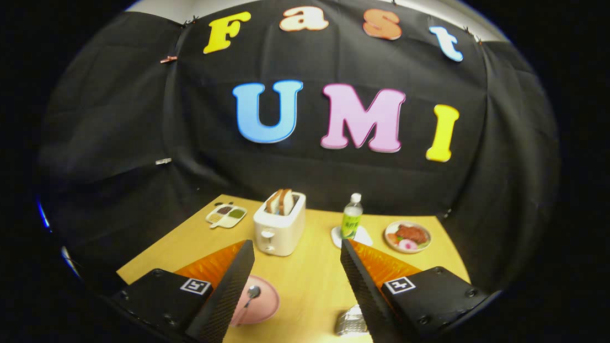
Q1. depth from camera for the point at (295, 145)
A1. 0.822m

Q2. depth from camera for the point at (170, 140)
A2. 0.915m

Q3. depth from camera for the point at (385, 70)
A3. 0.614m

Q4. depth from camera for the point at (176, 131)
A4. 0.925m

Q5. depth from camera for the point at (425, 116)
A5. 0.650m

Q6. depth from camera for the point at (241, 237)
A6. 0.645m

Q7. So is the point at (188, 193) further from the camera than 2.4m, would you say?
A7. No

